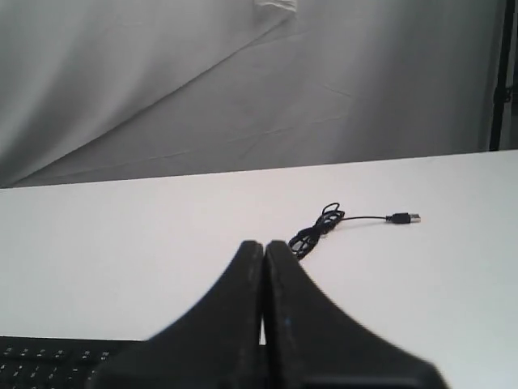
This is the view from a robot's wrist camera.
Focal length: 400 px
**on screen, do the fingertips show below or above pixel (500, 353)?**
above

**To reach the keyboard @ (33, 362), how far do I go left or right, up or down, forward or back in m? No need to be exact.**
left by 0.20 m, down by 0.21 m and forward by 0.19 m

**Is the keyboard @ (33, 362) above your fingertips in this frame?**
no

